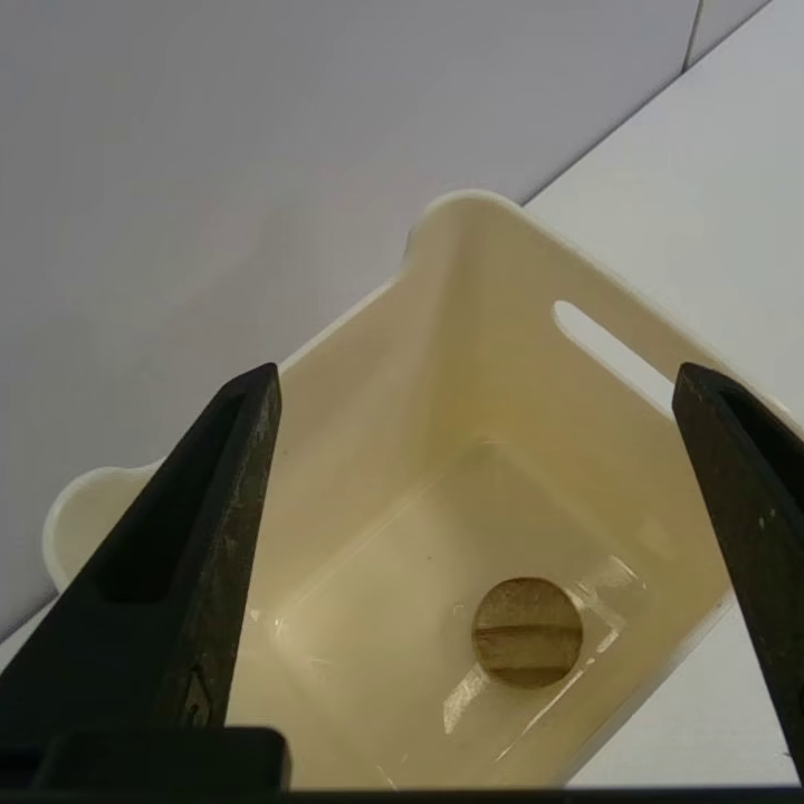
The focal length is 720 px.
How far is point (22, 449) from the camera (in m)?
0.20
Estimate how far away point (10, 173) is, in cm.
14.7
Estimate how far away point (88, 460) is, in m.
0.23
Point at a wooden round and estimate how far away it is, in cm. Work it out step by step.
Location: (529, 621)
Edge pixels: (527, 577), (527, 688)
Size in pixels = 688 - 577 = 111 px
Real size ≈ 3.7 cm
Depth = focal length · real size / size in pixels = 720 · 3.7 / 111 = 24.0 cm
